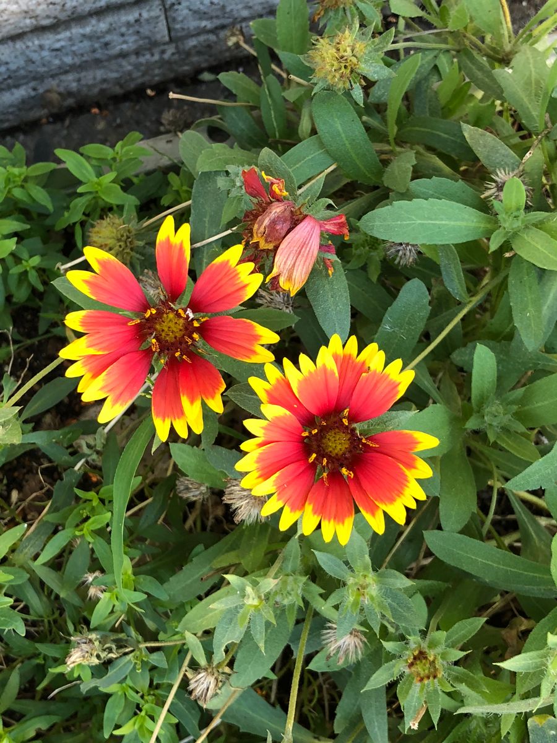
**Range to the red petal near (173, 257)? Roughly is fine.**
30 centimetres

**In three-dimensional space, how far apart are the flower center disc near (335, 443) and the green leaf near (125, 491)? Roughly is fine.**
7 centimetres

**Range to the point at (124, 327)? Roughly is fine.**
30 centimetres

